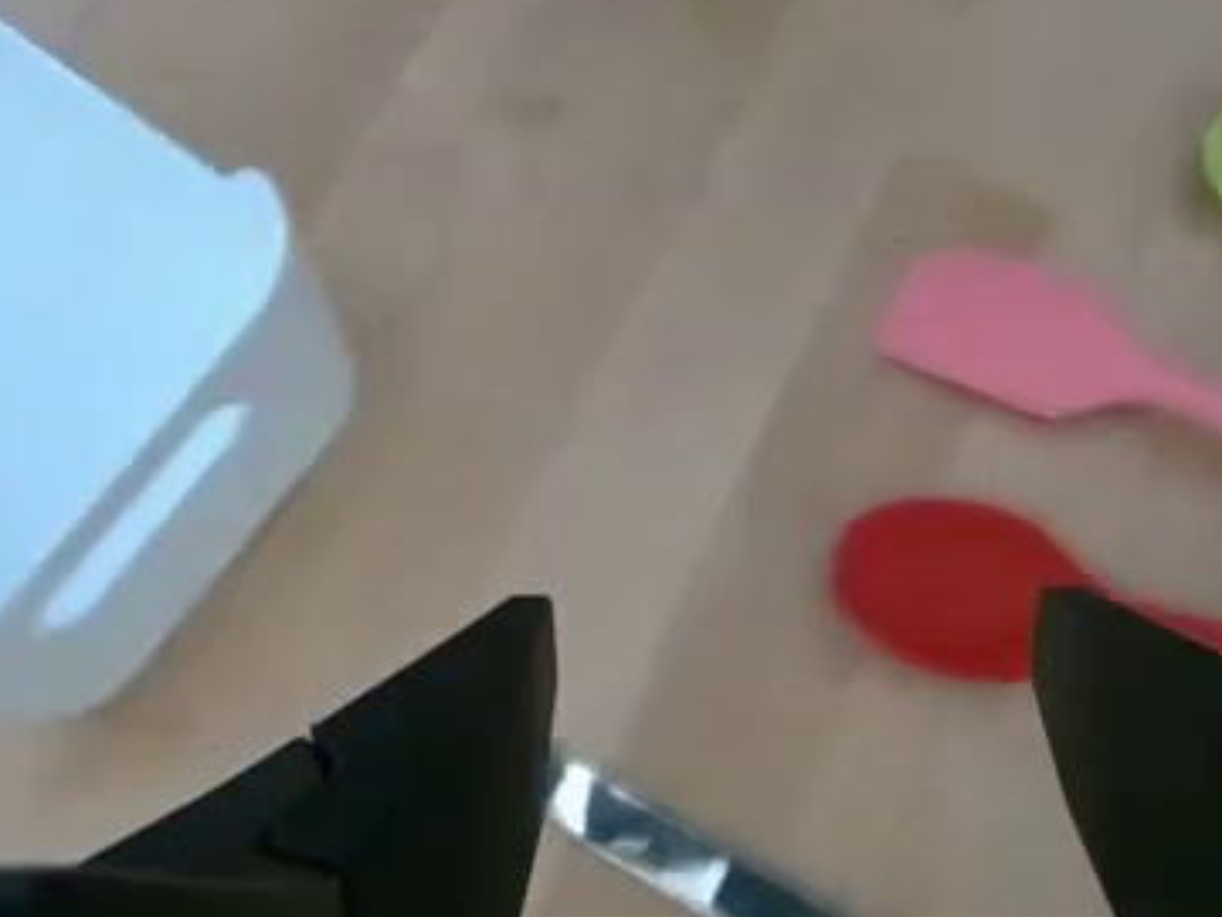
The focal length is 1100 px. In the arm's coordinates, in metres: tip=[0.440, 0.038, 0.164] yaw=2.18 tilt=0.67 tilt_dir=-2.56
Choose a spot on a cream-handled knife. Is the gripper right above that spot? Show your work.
Cream-handled knife: pixel (711, 884)
Spot straight below the gripper: (715, 731)
Gap right in the image ≈ -0.001 m
Gap up in the image ≈ -0.035 m
Image right, in the arm's axes = (cos(yaw), sin(yaw)) = (cos(2.18), sin(2.18)) = (-0.572, 0.820)
Image up, in the arm's axes = (-sin(yaw), cos(yaw)) = (-0.820, -0.572)
Move = gap right × image right + gap up × image up = -0.001 × (-0.572, 0.820) + (-0.035) × (-0.820, -0.572) = (0.029, 0.019) m
Target = tip + move = (0.440, 0.038) + (0.029, 0.019) = (0.469, 0.057) m
Distance to move = √(0.029² + 0.019²) = 0.035 m
Lined up (within 0.02 m)? 0.035 ≥ 0.02, so no
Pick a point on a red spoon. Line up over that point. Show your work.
Red spoon: pixel (955, 579)
Spot straight below the gripper: (715, 731)
Gap right in the image ≈ 0.057 m
Gap up in the image ≈ 0.033 m
Image right, in the arm's axes = (cos(yaw), sin(yaw)) = (cos(2.18), sin(2.18)) = (-0.572, 0.820)
Image up, in the arm's axes = (-sin(yaw), cos(yaw)) = (-0.820, -0.572)
Move = gap right × image right + gap up × image up = 0.057 × (-0.572, 0.820) + 0.033 × (-0.820, -0.572) = (-0.060, 0.028) m
Target = tip + move = (0.440, 0.038) + (-0.060, 0.028) = (0.380, 0.066) m
Distance to move = √((-0.060)² + 0.028²) = 0.066 m
Lined up already (within 0.02 m)? 0.066 ≥ 0.02, so no
